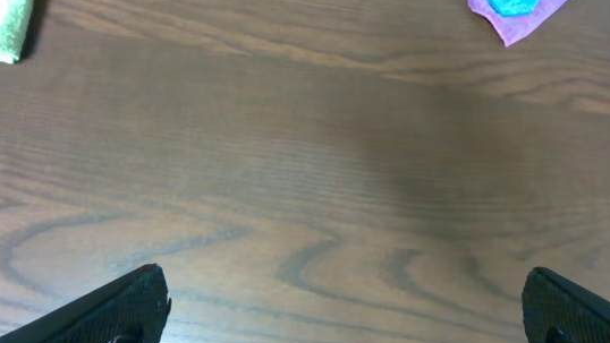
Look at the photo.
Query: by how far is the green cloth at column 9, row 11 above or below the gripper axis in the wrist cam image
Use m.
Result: You need 0.057m up.
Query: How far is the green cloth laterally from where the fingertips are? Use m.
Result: Estimate: 0.307m to the left.
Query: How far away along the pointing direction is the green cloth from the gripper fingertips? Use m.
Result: About 0.289m, forward only.
